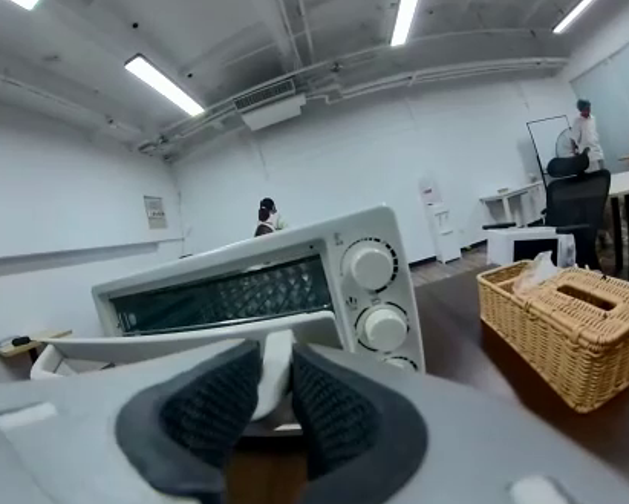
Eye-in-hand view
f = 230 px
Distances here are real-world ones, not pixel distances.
Q: Can you estimate how far the spot at 146,215 is from the spot at 162,129?
A: 1.43 meters
Q: how far is it the spot at 349,126 to the spot at 268,66
A: 1.59 meters
Q: closer one? the spot at 135,207 / the spot at 349,126
A: the spot at 135,207
Q: How far is the spot at 135,207 away from the spot at 302,258?
A: 3.63 meters
Q: Find the distance between the spot at 268,66 and the camera.
A: 2.75 meters
Q: Of the spot at 265,91 and the spot at 302,258, which has the smaller depth?
A: the spot at 302,258
Q: Work out how far the spot at 162,129 is from the camera's viewpoint.
A: 2.88 meters
